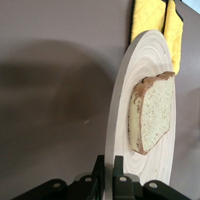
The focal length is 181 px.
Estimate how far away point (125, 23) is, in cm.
38.4
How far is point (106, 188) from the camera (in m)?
0.135
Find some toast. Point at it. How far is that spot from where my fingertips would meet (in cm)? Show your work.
Where the fingertips would meet: pixel (109, 172), depth ≈ 16.4 cm
Toast: pixel (154, 112), depth ≈ 22.3 cm
Ahead = object depth − fingertip depth = 22.3 − 16.4 = 5.9 cm
Right of the fingertips ≈ 5.1 cm
Down from the fingertips ≈ -5.2 cm
Total distance = √(ahead² + right² + down²) = √(5.9² + 5.1² + (-5.2)²) = 9.4 cm
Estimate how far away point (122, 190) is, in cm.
10.3
